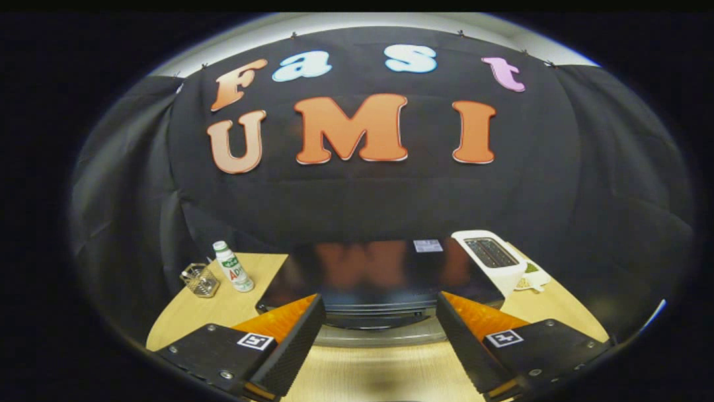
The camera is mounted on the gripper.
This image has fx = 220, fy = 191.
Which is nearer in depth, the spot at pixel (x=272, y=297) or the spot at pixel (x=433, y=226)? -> the spot at pixel (x=272, y=297)
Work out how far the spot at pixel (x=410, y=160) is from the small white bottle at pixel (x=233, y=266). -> 0.643 metres
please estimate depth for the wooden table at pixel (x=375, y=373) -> 0.259 metres
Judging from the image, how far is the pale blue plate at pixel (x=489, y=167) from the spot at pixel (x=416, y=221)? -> I don't see a pale blue plate.
